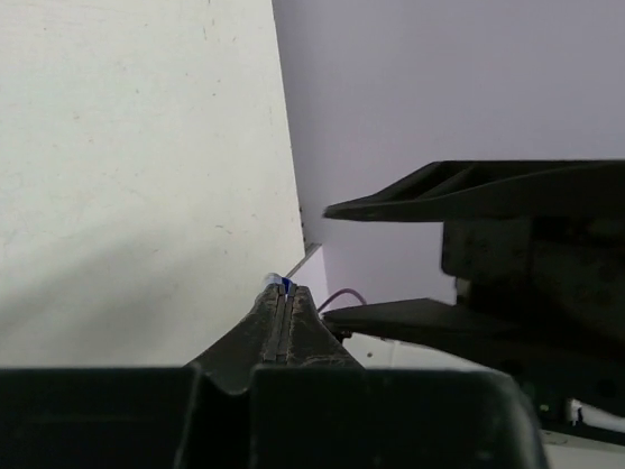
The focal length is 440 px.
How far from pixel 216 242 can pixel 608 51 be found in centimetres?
56.9

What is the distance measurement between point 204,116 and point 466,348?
1.419 feet

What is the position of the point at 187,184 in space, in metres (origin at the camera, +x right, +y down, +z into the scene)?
(-0.142, -0.057, 0.500)

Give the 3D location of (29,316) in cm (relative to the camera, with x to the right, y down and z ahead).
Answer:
(-21.8, 6.4, 33.1)

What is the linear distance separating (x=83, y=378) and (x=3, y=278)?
1.141 ft

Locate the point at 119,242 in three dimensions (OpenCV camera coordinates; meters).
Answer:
(-0.182, 0.008, 0.410)

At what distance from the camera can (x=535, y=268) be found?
19.1cm

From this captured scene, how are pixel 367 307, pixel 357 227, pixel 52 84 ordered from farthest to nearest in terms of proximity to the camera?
pixel 357 227 → pixel 52 84 → pixel 367 307

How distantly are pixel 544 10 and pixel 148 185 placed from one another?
1.834ft

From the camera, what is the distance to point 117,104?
403mm

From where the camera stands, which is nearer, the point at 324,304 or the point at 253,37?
the point at 253,37

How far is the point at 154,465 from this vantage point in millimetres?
33

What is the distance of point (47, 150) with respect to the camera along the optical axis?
342 mm

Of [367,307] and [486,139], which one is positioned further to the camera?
[486,139]

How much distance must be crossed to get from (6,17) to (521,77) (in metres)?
0.614

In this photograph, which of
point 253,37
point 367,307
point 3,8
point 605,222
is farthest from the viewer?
point 253,37

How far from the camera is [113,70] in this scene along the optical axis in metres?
0.399

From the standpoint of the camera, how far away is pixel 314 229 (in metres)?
0.861

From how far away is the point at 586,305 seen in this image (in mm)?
175

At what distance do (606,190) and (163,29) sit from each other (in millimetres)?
441

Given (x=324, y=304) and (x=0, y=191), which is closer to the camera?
(x=0, y=191)

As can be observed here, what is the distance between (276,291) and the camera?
0.440 feet

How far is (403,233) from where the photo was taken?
80.3cm
